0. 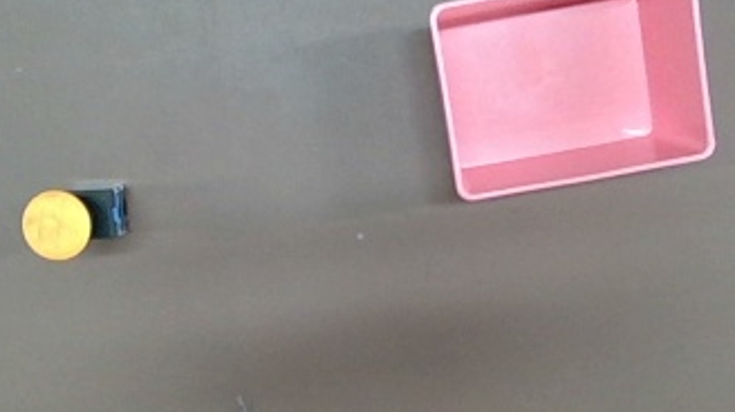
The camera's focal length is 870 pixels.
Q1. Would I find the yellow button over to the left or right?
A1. Left

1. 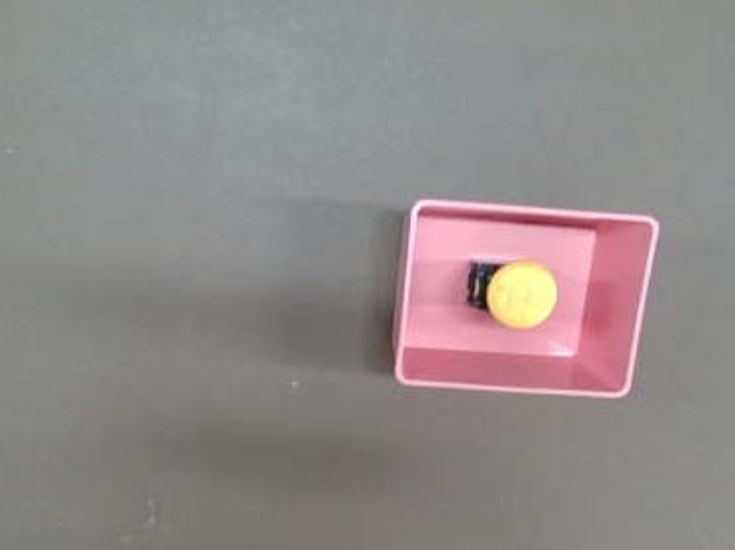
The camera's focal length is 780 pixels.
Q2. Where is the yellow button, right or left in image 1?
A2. Right

